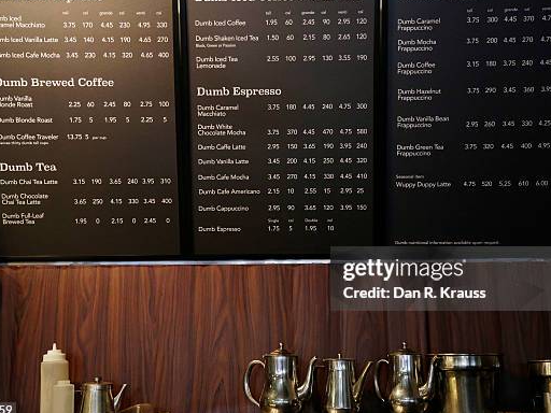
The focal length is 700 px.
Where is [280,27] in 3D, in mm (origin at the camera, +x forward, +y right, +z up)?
(2648, 18, 683)

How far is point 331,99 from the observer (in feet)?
8.69

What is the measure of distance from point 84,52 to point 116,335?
1092 mm

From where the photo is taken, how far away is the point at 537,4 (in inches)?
103

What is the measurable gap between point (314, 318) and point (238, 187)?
1.90 ft

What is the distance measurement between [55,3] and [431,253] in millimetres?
1718

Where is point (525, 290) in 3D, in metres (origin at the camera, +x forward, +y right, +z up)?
(2.65, 0.95, -0.32)

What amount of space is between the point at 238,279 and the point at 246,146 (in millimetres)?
509

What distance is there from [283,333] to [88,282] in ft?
2.55

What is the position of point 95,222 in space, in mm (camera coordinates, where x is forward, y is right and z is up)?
(2672, -694, -60)

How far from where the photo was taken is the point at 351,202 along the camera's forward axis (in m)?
2.65

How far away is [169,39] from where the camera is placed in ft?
8.67

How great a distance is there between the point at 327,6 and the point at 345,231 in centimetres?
86

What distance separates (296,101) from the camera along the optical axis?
265 centimetres

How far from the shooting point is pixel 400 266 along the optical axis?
8.73 ft

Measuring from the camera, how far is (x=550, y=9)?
2613 millimetres

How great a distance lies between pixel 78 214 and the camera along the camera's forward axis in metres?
2.68

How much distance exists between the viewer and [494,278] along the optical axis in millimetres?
2650
